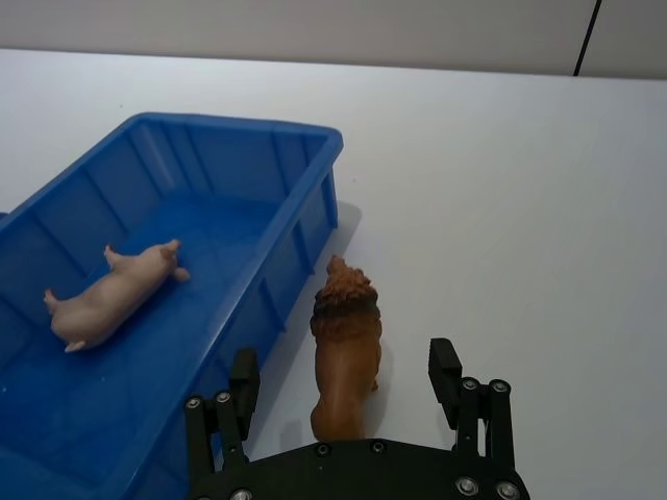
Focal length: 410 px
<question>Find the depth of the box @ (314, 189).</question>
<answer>23.8 cm</answer>
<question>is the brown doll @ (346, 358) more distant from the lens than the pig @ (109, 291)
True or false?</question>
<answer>false</answer>
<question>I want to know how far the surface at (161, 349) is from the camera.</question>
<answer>25.3 cm</answer>
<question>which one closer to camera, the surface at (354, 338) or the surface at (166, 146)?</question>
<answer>the surface at (354, 338)</answer>
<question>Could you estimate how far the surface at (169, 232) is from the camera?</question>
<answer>32.2 cm</answer>
